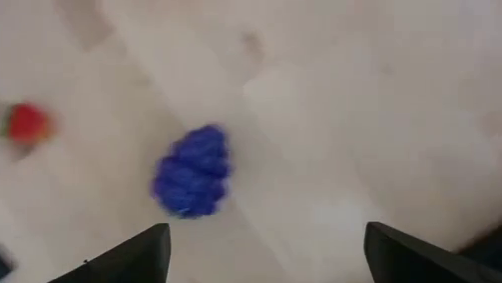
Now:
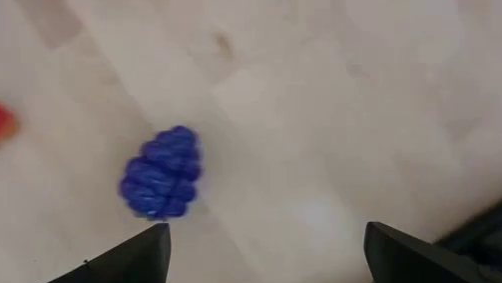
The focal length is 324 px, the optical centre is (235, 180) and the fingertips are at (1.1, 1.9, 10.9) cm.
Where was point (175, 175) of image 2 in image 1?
[205, 173]
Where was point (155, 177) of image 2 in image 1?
[185, 176]
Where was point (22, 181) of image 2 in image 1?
[58, 181]
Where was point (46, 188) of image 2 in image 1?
[80, 187]
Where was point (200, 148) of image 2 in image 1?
[229, 147]
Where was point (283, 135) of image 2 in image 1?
[312, 133]
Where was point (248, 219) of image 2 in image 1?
[276, 217]
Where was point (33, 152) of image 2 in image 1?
[68, 152]
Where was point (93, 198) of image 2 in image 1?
[124, 197]
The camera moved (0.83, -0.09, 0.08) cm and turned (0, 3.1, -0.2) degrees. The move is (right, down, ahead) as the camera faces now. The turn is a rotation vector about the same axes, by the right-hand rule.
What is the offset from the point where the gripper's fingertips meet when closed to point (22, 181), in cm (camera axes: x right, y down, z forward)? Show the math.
In image 1: (58, 181)
Lens distortion: small, but the point shifts too little to triangulate reliably
Estimated depth ≈ 22.0 cm
Right of the camera ≈ -14.6 cm
Down from the camera ≈ 0.0 cm
Offset = (right, down, depth) − fingertips = (-14.6, 0.0, 22.0) − (1.1, 1.9, 10.9) = (-15.7, -1.9, 11.1) cm
Is that point where the fingertips would close? no
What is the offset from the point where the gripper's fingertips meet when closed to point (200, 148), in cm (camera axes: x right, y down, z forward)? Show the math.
In image 1: (229, 147)
Lens distortion: small
With the camera's turn undone = (229, 147) rotated by (0, -3.1, 0.2) degrees = (212, 147)
Shift in x = 212 − 200 = 12 px
Pixels from centre = 212 − 235 = -23 px
Depth = (focal length × move right − pixels from centre × move ahead) / shift = (324 × 0.83 − (-23) × 0.08) / 12 = (268.92 − (-1.84)) / 12 = 270.76 / 12 = 22.6 cm
Right of the camera = (x − centre x) × depth / focal length = (200 − 235) × 22.6 / 324 = -2.4 cm
Down from the camera = (y − centre y) × depth / focal length = (148 − 180) × 22.6 / 324 = -2.2 cm
Offset = (right, down, depth) − fingertips = (-2.4, -2.2, 22.6) − (1.1, 1.9, 10.9) = (-3.5, -4.1, 11.7) cm
Is that point where the fingertips would close? no
